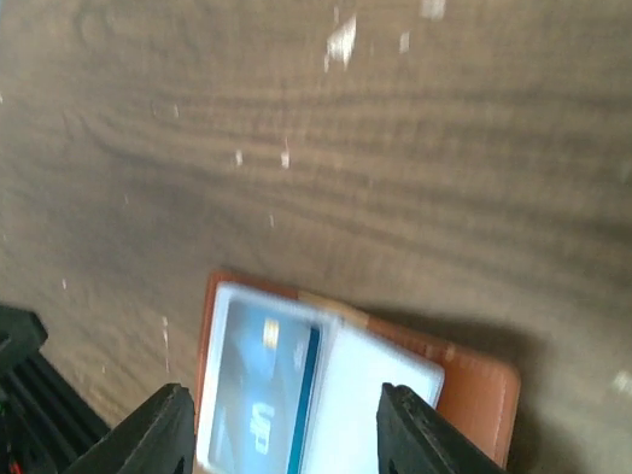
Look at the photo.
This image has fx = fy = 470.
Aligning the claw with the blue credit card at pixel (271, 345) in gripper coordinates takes 0.6 centimetres left and 6.1 centimetres down.
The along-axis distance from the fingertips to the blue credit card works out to 10.1 centimetres.
